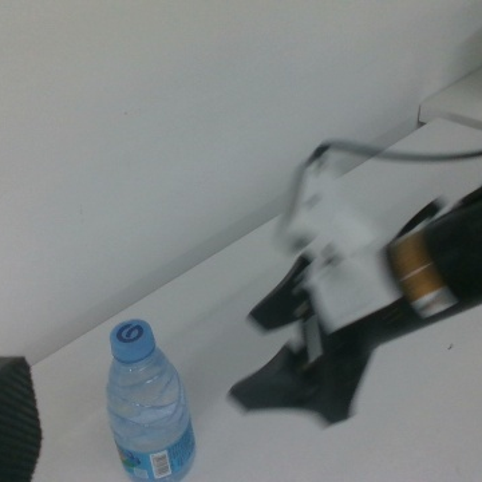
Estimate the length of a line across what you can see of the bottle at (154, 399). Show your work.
Actual size ≈ 5.9 cm
Opposite edges: (108, 409), (184, 394)
Apparent size = √((184 - 108)² + (409 - 394)²) = 77 px
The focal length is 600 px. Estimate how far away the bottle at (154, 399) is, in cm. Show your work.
Depth = focal length · actual size / apparent size = 600 · 5.9 / 77 = 46.0 cm
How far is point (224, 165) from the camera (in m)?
0.756
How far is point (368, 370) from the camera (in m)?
0.600
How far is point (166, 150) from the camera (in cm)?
68.7
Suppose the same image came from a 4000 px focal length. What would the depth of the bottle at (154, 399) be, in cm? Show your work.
Depth = focal length · actual size / apparent size = 4000 · 5.9 / 77 = 306.5 cm
